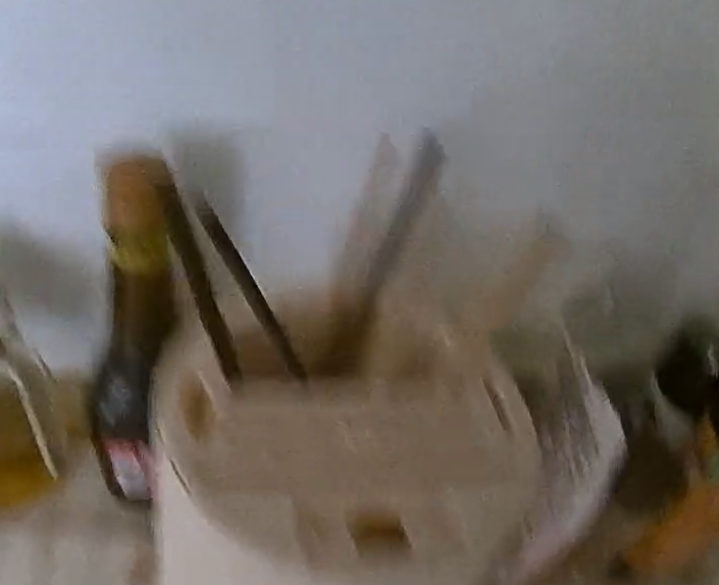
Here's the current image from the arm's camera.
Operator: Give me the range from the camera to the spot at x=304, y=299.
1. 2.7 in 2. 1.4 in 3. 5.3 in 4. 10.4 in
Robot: 4.
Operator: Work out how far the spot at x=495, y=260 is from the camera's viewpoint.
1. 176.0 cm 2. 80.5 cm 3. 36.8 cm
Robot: 3.
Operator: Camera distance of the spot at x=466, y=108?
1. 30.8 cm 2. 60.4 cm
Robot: 1.
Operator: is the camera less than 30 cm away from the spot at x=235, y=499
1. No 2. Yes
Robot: 2.
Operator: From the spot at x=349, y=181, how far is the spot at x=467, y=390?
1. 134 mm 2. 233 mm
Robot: 1.
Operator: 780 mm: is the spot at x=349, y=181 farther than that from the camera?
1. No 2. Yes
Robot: 1.
